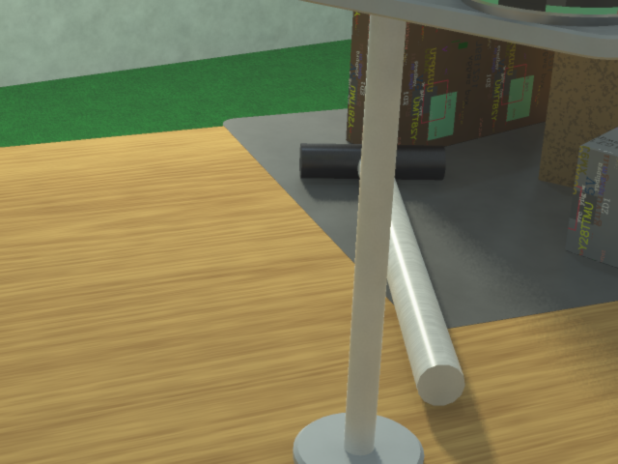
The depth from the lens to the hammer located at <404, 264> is 689 millimeters.
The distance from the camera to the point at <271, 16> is 3881 millimeters.
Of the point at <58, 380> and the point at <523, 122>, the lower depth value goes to the point at <58, 380>.
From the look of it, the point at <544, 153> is 885 millimeters from the camera.
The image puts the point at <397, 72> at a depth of 463 millimeters.
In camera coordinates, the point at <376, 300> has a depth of 504 millimeters.
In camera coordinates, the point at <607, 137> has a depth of 759 millimeters.
